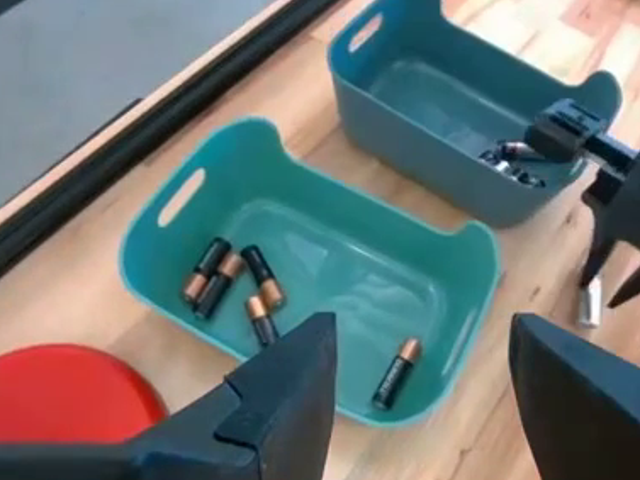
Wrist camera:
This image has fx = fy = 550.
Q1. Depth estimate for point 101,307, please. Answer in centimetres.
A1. Roughly 39.2 centimetres from the viewpoint.

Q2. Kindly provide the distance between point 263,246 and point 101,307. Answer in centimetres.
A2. Somewhere around 11.8 centimetres.

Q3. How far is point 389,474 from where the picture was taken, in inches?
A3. Point 389,474 sits about 13.4 inches away.

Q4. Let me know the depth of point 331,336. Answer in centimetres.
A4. I'd estimate 9.7 centimetres.

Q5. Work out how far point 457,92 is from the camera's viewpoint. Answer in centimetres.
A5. Roughly 48.9 centimetres from the viewpoint.

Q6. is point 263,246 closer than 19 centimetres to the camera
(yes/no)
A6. No

